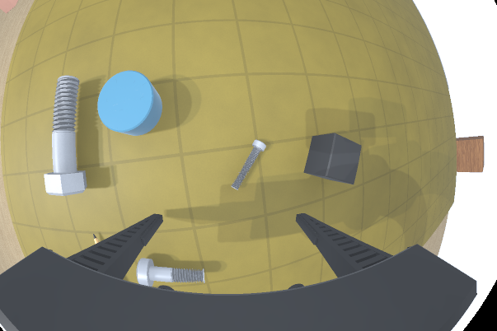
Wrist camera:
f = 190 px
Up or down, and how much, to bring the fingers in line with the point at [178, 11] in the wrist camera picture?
Around 6.5 inches up, I think.
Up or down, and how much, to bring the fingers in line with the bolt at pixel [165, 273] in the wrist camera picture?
Around 1.6 inches down, I think.
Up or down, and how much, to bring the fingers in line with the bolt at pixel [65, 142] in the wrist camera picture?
Around 2.0 inches up, I think.
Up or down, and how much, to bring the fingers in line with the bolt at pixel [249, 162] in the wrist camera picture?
Around 1.4 inches up, I think.
